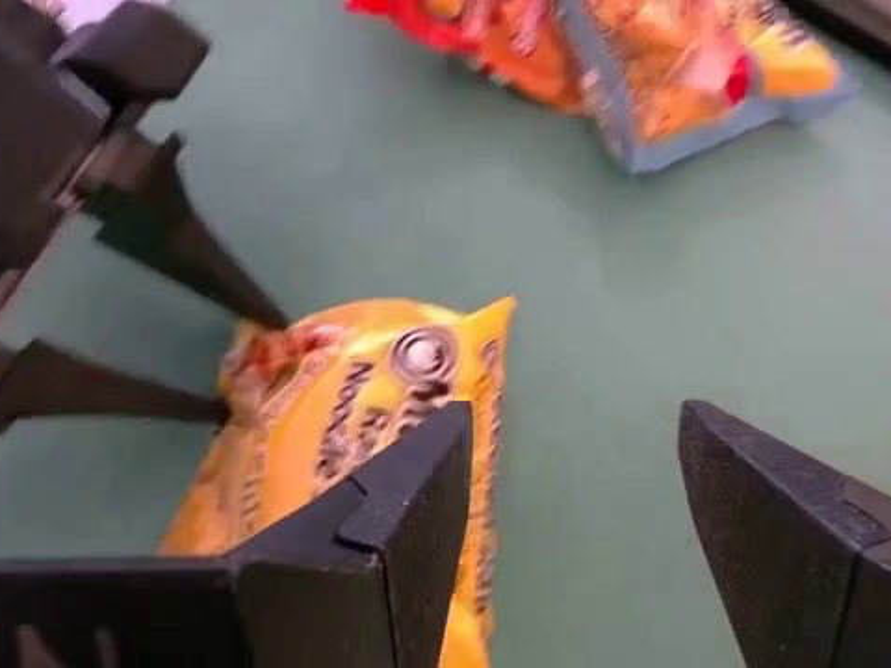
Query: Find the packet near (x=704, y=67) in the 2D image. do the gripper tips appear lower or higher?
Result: Lower
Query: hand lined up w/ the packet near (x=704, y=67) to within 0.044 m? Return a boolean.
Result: False
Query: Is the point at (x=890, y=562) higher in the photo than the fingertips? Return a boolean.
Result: False
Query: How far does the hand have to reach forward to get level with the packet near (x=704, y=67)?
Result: 166 mm
